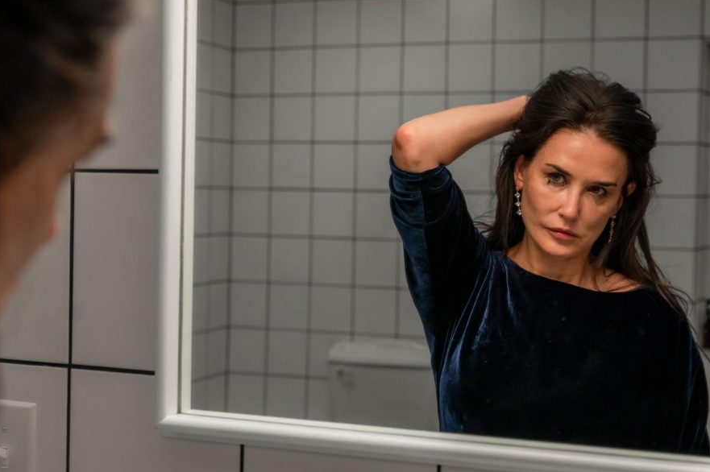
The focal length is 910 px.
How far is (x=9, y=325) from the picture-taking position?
3.70 ft

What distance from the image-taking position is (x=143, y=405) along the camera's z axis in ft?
3.62

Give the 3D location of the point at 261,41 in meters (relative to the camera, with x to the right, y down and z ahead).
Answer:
(-0.10, -0.22, 1.01)

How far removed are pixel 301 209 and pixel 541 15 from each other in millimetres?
326

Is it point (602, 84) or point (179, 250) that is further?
point (179, 250)

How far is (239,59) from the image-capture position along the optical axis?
102cm

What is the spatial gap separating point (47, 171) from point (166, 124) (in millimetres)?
615

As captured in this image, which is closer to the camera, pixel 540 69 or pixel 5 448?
pixel 540 69

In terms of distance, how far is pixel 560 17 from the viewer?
90 cm

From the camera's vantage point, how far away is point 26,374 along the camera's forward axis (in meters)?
1.16

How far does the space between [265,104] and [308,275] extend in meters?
0.20

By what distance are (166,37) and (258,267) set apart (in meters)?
0.28

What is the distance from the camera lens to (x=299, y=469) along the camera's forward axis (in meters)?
1.04

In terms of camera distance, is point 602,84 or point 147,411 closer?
point 602,84

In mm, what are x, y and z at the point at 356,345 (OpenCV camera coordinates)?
(2, 118, 990)

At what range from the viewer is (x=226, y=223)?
1043mm

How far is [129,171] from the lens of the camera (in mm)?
1095

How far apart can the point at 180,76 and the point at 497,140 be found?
1.24 feet

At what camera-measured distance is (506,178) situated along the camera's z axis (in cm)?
92

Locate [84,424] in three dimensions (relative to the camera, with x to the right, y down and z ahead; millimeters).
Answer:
(-332, 232, 1131)

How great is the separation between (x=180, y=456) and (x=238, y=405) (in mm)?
106
